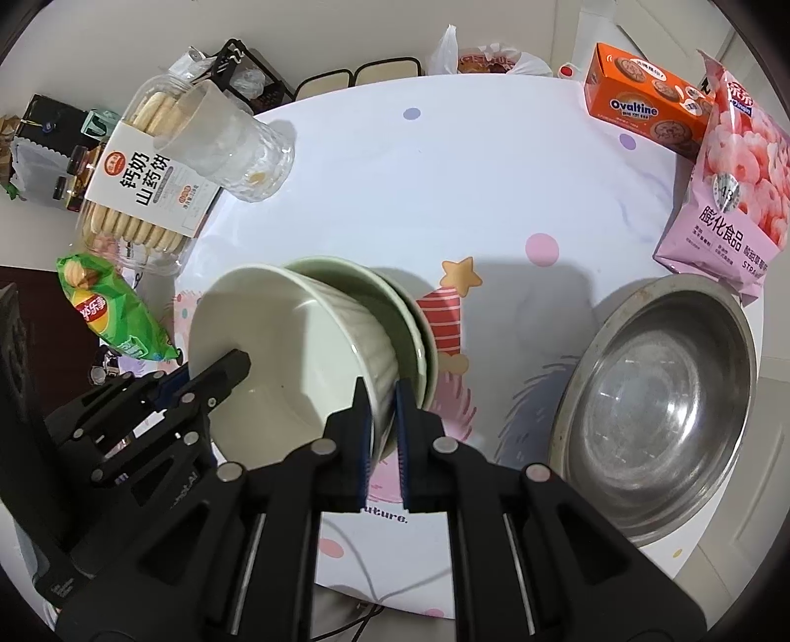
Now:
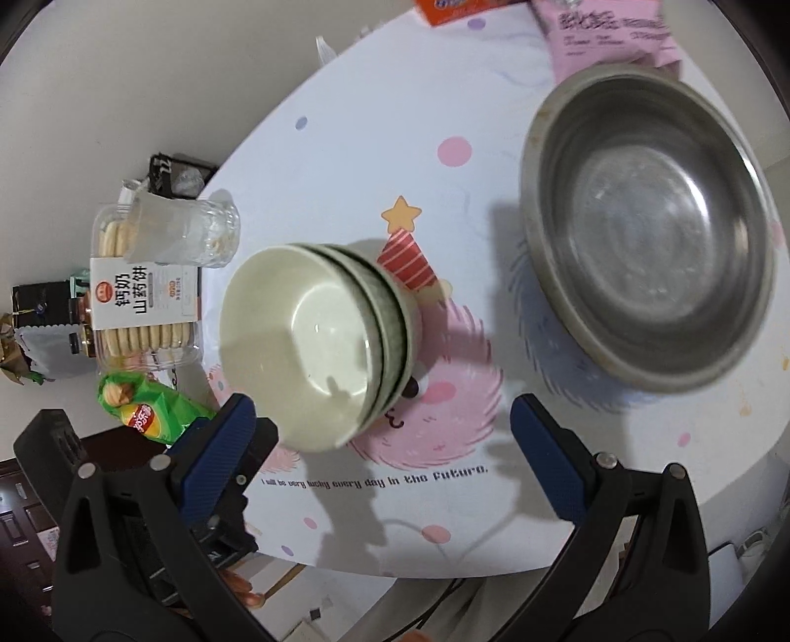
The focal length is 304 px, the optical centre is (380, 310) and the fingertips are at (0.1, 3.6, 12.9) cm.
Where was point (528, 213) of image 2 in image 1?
[588, 361]
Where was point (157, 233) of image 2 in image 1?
[204, 138]
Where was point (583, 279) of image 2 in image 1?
[577, 424]
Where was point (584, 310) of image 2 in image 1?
[567, 447]
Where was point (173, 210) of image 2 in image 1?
[232, 121]
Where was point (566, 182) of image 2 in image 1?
[615, 343]
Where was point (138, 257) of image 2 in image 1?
[171, 151]
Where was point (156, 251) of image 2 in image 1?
[192, 156]
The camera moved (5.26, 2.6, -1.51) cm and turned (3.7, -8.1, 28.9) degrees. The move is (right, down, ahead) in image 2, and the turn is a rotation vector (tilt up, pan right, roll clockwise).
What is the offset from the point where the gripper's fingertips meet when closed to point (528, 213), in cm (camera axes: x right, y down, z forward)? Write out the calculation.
Same point in image 1: (588, 361)
Lens distortion: too large to triangulate
Depth by eye ≈ 12.7 cm
Right of the camera ≈ 7.0 cm
Down from the camera ≈ -4.6 cm
From the fingertips = (right, down, depth) - fingertips = (7.0, -4.6, 12.7) - (0.1, 3.6, 12.9) = (6.9, -8.2, -0.2) cm
Between the fingers? no
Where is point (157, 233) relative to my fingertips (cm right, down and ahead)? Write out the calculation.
Same point in image 1: (204, 138)
Lens distortion: too large to triangulate
Depth by eye ≈ 21.5 cm
Right of the camera ≈ -20.3 cm
Down from the camera ≈ -7.0 cm
From the fingertips = (right, down, depth) - fingertips = (-20.3, -7.0, 21.5) - (0.1, 3.6, 12.9) = (-20.4, -10.6, 8.6) cm
Between the fingers? no
